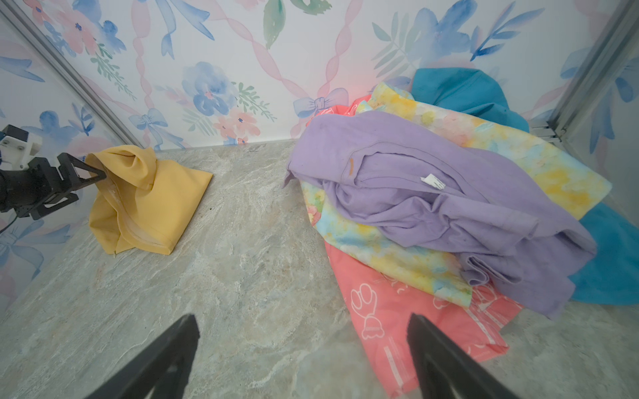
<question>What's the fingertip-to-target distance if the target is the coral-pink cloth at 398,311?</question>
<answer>roughly 232mm</answer>
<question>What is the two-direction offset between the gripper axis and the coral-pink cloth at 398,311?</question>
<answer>right by 121mm; down by 154mm</answer>
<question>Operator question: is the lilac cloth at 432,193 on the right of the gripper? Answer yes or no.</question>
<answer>yes</answer>
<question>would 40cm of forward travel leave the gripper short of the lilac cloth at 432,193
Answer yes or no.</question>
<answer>no</answer>
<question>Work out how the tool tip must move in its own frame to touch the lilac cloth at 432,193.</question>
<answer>right by 181mm; down by 43mm; forward by 213mm</answer>
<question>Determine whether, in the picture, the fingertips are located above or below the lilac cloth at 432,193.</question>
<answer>below</answer>
